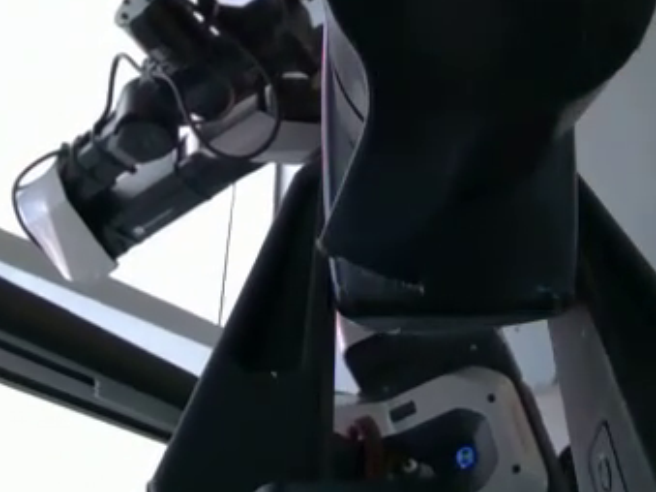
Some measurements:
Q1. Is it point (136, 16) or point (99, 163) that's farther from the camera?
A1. Point (99, 163).

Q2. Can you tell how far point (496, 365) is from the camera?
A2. 0.530 m.

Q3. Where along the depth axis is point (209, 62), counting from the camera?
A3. 0.544 m.

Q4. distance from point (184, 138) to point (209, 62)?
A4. 0.088 m.

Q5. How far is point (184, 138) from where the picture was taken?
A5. 0.601 m.

